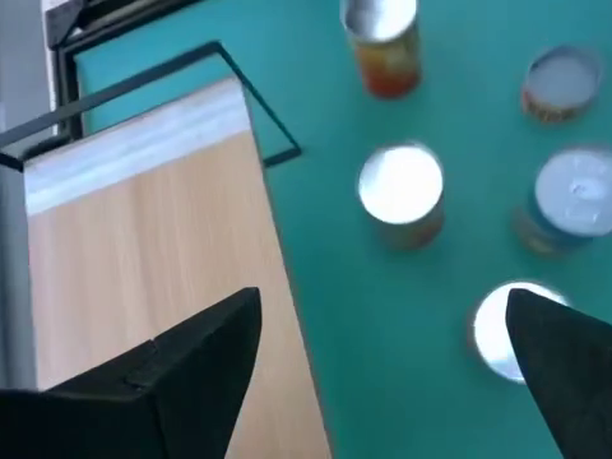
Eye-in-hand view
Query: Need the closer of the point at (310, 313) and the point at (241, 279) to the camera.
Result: The point at (241, 279)
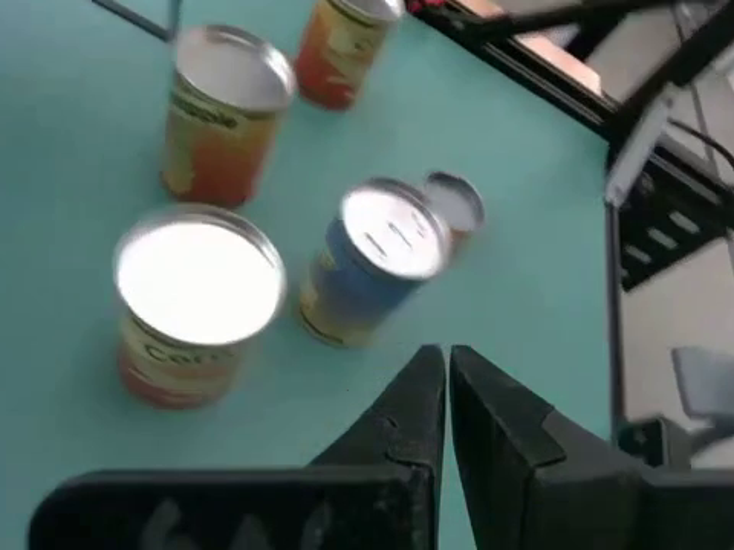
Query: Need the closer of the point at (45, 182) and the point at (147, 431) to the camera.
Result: The point at (147, 431)
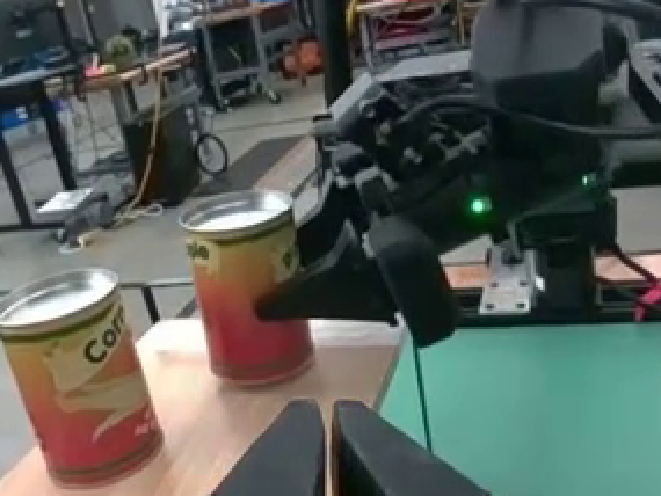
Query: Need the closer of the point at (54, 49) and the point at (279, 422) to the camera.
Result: The point at (279, 422)
